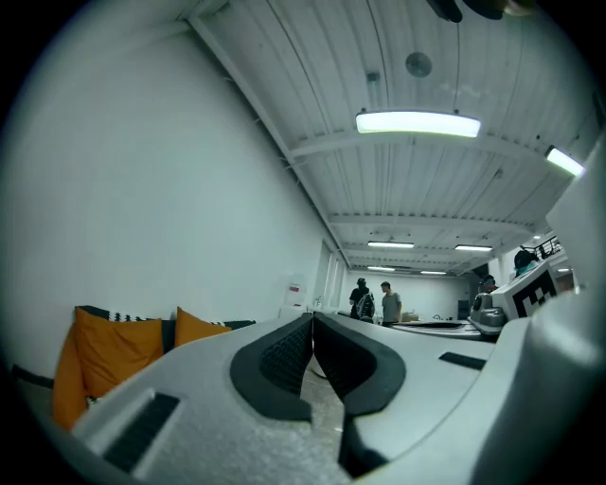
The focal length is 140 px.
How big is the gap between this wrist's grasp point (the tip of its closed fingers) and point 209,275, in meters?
1.22

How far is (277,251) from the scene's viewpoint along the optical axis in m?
1.84

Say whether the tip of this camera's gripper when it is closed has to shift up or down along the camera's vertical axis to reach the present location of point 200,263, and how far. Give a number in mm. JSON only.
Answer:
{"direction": "down", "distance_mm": 114}

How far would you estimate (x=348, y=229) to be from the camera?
3.58m

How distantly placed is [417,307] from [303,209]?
4.78 meters

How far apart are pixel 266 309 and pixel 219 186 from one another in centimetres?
145.9

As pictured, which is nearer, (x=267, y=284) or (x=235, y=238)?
(x=235, y=238)

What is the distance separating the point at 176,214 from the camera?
766 millimetres

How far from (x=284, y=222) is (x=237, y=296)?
43.91 inches

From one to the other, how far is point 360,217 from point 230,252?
2610 millimetres

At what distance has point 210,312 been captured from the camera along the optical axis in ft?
3.29

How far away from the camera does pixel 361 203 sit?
257.4 cm

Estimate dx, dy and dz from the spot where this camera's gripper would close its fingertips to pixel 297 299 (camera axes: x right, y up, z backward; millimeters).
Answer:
(-119, -760, -1811)

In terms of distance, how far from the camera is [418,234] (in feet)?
9.78

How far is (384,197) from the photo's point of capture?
225.4 centimetres

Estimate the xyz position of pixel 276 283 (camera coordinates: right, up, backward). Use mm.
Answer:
(-391, -551, -1821)

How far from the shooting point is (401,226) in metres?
2.92

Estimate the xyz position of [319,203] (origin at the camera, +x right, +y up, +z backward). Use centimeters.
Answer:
(25.9, 72.8, -261.4)

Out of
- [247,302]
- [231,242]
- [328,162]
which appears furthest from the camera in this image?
[328,162]

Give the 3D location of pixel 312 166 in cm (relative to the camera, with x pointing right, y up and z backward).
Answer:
(10.8, 114.2, -200.3)

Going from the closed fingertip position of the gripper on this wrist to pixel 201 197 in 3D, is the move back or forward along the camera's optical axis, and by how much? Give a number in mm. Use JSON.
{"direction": "forward", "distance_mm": 811}

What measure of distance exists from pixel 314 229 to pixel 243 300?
1.97m

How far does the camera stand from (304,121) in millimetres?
1378

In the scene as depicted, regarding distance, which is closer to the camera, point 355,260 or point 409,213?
point 409,213

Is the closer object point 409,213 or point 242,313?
point 242,313

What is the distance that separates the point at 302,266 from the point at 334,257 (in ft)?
5.92

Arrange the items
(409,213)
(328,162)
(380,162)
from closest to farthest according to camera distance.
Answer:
(380,162)
(328,162)
(409,213)
